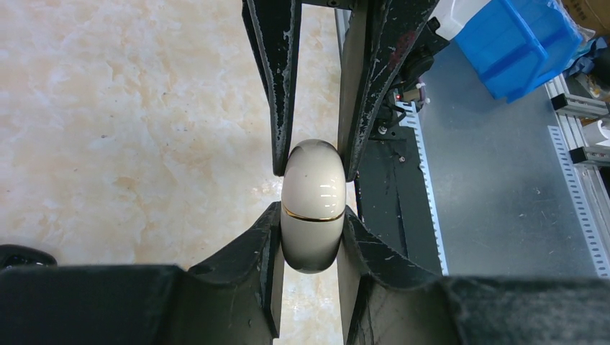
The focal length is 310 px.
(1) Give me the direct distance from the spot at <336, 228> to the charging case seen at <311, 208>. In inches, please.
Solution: Approximately 0.5 inches.
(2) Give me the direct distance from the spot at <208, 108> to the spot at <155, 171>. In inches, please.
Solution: Approximately 4.0 inches.
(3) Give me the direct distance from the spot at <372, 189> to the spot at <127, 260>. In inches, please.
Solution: Approximately 12.0 inches.
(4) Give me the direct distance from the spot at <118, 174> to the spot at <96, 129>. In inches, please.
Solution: Approximately 2.2 inches.
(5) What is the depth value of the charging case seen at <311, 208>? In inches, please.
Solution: Approximately 3.9 inches.
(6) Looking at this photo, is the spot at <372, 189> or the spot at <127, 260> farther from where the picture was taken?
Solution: The spot at <372, 189>.
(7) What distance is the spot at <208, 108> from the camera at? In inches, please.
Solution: Approximately 15.3 inches.
